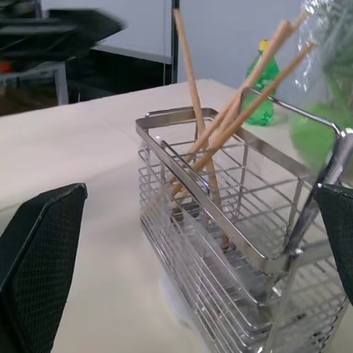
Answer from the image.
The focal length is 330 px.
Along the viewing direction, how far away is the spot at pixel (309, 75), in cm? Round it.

41cm

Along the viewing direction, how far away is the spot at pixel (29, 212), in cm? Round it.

7cm

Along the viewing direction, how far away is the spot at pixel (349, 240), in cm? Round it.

9cm

